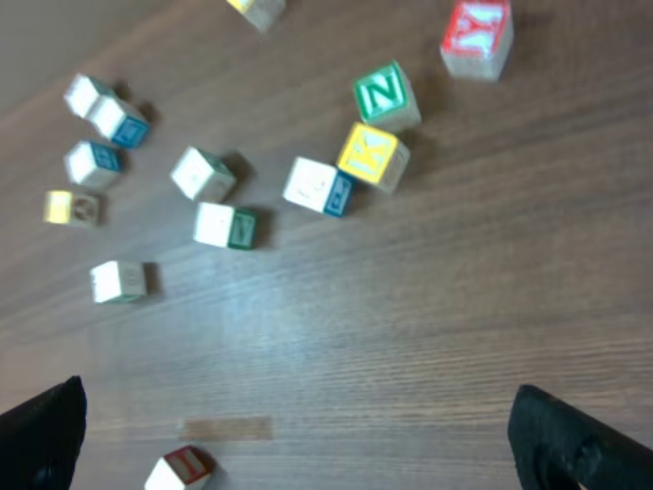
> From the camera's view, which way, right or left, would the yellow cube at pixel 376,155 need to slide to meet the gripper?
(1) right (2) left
(2)
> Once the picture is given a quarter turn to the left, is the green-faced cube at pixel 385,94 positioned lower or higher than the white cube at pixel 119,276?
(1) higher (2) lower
(1)
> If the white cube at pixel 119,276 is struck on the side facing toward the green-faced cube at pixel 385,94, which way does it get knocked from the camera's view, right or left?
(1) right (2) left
(2)
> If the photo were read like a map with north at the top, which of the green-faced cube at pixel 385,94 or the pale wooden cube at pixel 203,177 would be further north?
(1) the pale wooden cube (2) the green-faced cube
(2)
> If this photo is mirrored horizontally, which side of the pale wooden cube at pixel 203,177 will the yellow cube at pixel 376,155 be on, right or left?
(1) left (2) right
(1)
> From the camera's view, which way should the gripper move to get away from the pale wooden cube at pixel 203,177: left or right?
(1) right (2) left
(1)
